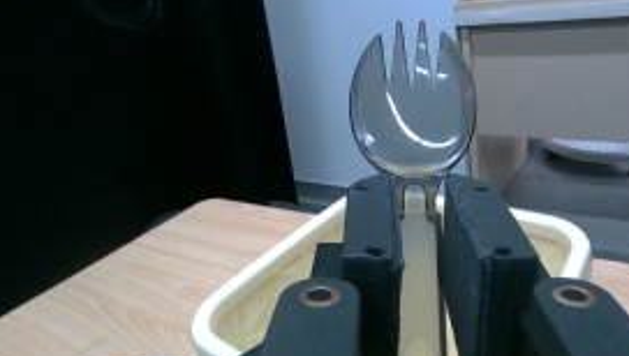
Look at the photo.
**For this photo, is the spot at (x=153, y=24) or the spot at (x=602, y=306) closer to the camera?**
spot at (x=602, y=306)

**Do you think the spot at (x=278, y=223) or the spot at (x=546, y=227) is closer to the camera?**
spot at (x=546, y=227)

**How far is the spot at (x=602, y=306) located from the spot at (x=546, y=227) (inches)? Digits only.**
8

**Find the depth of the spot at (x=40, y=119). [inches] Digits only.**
56

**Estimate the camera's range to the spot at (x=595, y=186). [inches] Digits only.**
70

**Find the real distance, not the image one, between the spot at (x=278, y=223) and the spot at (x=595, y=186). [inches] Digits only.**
62

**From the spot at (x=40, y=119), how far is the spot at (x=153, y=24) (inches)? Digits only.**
18

